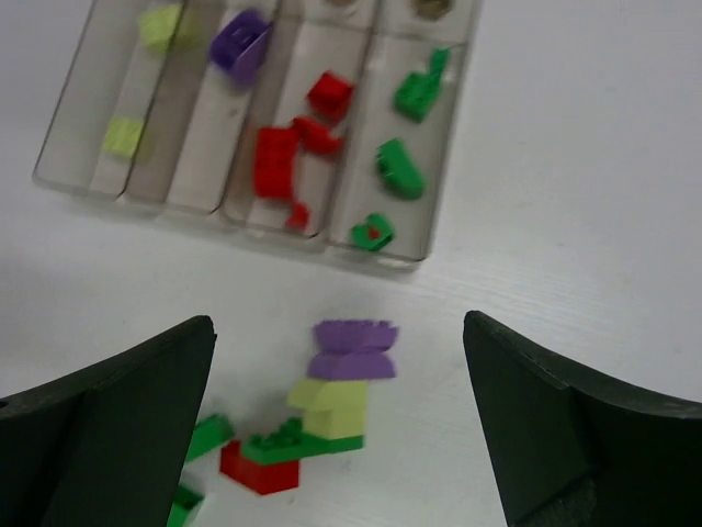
Input: How far should you strafe to line up with the green brick at (213, 433)? (in m) Round it. Reply in plain English.
Output: Taken left-right from the claw, the green brick at (213, 433) is located 0.10 m to the left.
Input: So is the purple brick at (237, 49) left of the fingers, or right of them? Reply in plain English.
Output: To line up with the purple brick at (237, 49), the gripper must shift left.
Input: Are the gripper fingertips closer than 0.09 m to the yellow-green lego at (313, 394)? Yes or no?
Output: No
Input: For alignment with the small red lego at (276, 143), would you move the gripper left or right? Reply in plain English.
Output: Relative to the end effector, the small red lego at (276, 143) falls on the left.
